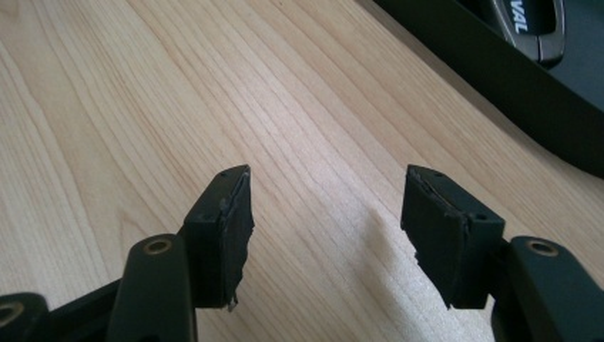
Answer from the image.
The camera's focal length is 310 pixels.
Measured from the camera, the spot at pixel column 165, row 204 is 13 cm away.
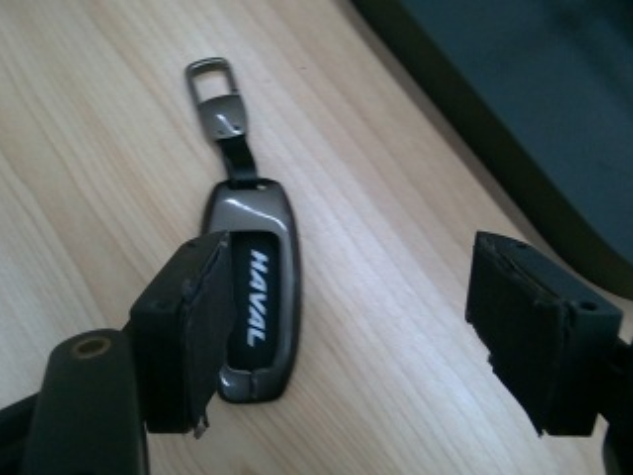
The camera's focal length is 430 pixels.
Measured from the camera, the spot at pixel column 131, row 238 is 18 cm away.
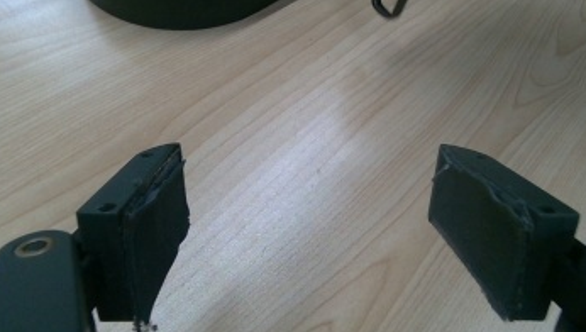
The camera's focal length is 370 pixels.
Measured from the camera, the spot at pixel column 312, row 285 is 16 cm away.
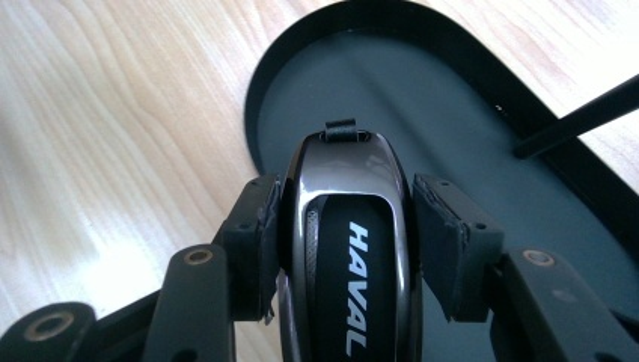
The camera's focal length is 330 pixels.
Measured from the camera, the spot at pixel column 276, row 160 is 22 cm away.
